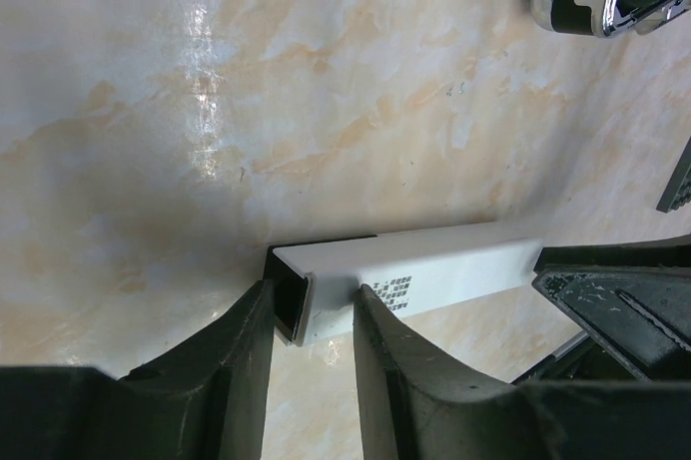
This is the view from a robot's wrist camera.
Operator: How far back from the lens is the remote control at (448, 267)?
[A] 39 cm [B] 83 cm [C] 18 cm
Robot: C
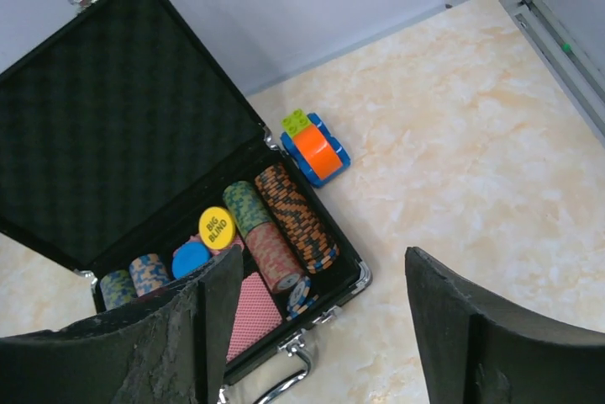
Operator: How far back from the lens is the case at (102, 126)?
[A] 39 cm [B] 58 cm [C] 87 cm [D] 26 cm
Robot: A
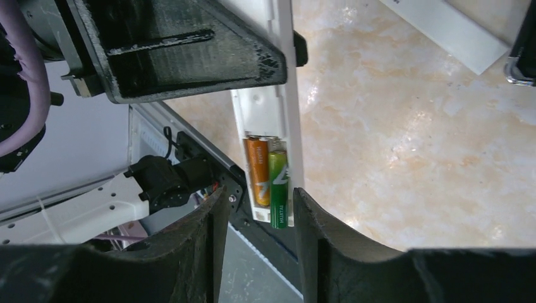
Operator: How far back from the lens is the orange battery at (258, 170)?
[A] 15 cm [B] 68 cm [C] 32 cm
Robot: A
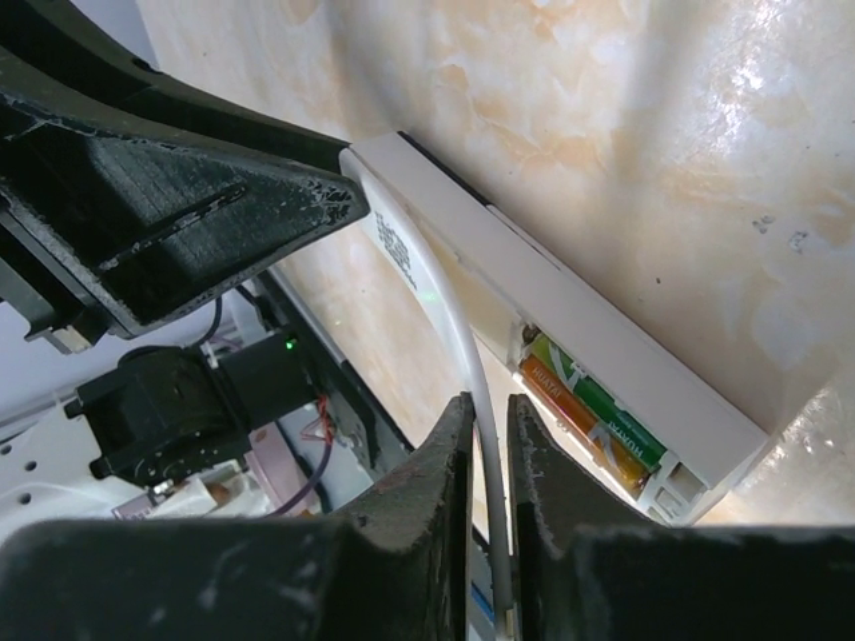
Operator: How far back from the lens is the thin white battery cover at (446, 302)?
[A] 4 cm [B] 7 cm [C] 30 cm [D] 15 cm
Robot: D
